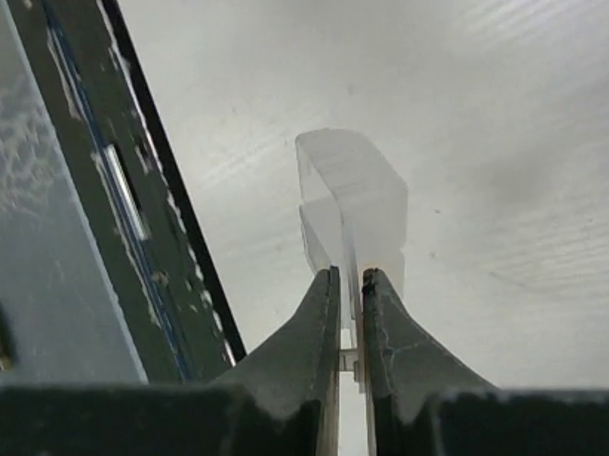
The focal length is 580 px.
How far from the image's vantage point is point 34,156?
50.3cm

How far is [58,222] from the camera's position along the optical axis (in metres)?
0.503

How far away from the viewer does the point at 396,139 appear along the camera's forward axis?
25.6cm

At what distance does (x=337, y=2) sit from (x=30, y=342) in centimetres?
50.5

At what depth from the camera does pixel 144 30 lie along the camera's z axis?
36.6 cm

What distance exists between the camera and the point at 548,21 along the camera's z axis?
199 mm

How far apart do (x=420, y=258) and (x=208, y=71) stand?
16.5 cm

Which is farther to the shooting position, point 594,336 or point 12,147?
point 12,147

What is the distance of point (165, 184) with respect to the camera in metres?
0.386

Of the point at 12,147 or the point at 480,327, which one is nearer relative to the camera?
the point at 480,327

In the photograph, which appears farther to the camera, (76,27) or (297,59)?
(76,27)

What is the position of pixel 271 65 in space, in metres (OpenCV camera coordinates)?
(-0.016, -0.083, 0.298)

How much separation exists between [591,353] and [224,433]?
22.1 cm

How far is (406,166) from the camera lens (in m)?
0.256

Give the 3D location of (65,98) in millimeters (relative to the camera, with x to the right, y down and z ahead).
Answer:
(-175, -96, 443)

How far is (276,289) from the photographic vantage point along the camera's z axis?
338 mm

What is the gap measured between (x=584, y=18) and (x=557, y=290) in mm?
103

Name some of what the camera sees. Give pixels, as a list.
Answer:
- container (350, 203)
